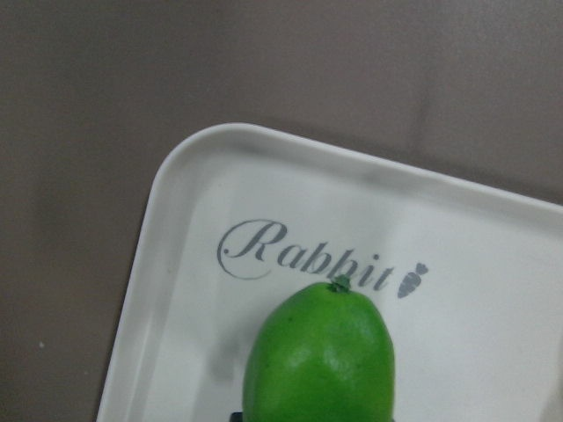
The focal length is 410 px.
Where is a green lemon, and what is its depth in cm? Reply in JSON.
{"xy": [321, 364], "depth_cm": 13.0}
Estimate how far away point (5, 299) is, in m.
0.179
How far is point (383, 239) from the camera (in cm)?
17.2
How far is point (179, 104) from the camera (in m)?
0.171
